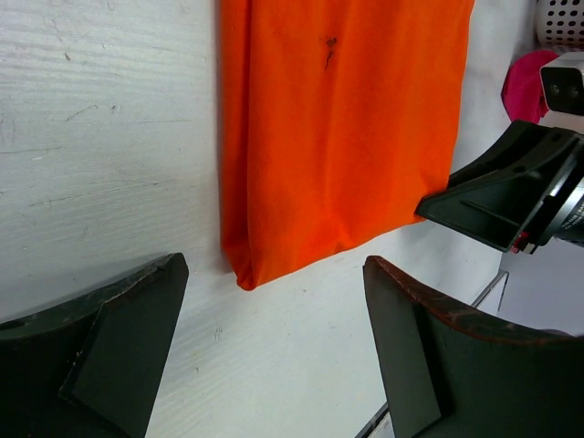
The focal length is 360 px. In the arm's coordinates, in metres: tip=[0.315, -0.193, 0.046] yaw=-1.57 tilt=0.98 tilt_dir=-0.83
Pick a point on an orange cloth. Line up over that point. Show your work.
Orange cloth: pixel (341, 88)
Where the gripper would land: (252, 255)
Offset right in the image ≈ 0.063 m
Offset up in the image ≈ 0.071 m
Image right, in the arm's axes = (cos(yaw), sin(yaw)) = (cos(-1.57), sin(-1.57)) = (0.001, -1.000)
Image up, in the arm's axes = (-sin(yaw), cos(yaw)) = (1.000, 0.001)
Move = offset right · image right + offset up · image up = 0.063 · (0.001, -1.000) + 0.071 · (1.000, 0.001) = (0.071, -0.063) m
Target = tip + move = (0.315, -0.193) + (0.071, -0.063) = (0.386, -0.256) m
Distance to move = √(0.071² + (-0.063)²) = 0.095 m
Lined up before moving (within 0.02 m)? 0.095 ≥ 0.02, so no
